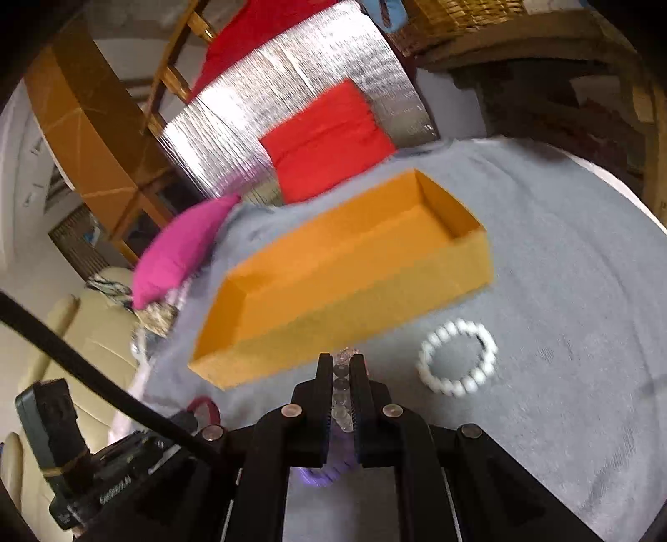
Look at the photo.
1. How far does the camera sit from the orange tray @ (334,317) in m?
0.226 m
2. Does pixel (325,360) lie farther from the camera than pixel (139,350)? (Y/N)
N
3. Please tell me whether pixel (248,304) or pixel (457,110) is farther from the camera.
Pixel (457,110)
4. Is pixel (404,277) nearer than 0.49 m to the camera or not? (Y/N)
Y
5. If you stretched a string from pixel (379,187) straight to the orange tray @ (334,317), how long would it be in m?
0.218 m
